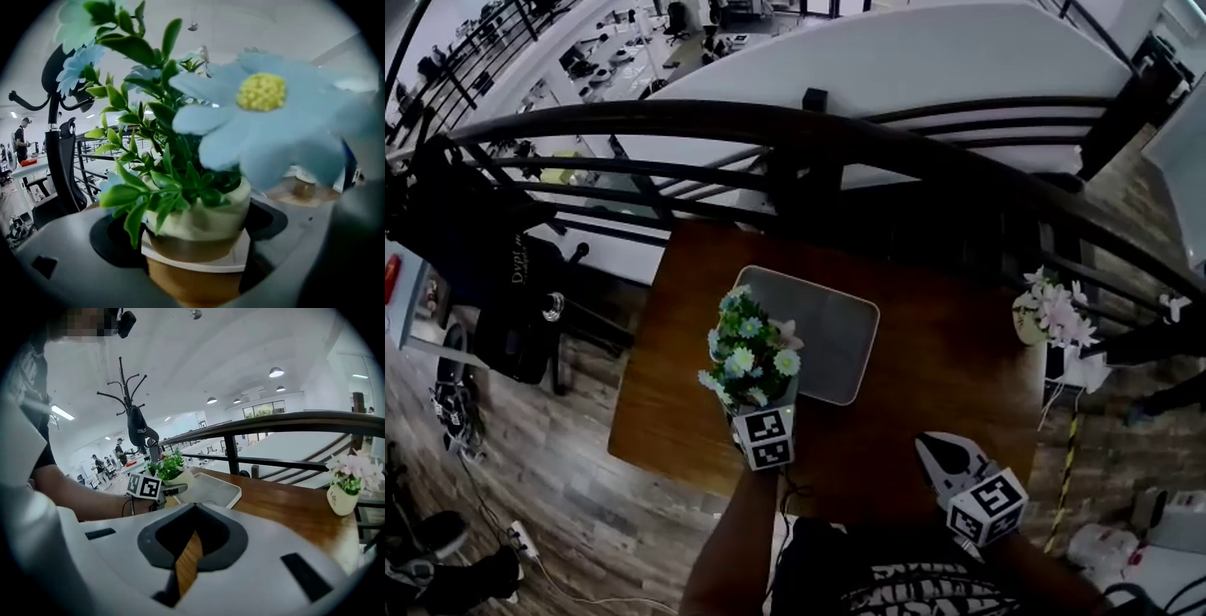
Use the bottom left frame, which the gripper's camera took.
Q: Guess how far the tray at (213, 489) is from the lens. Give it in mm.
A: around 412 mm
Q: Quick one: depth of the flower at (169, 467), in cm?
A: around 34.8 cm
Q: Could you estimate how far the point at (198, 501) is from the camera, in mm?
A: around 368 mm
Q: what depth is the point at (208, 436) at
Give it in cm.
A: around 63.4 cm
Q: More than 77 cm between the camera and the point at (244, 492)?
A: no
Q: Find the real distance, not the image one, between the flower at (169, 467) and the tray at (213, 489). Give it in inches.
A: around 9.0 in
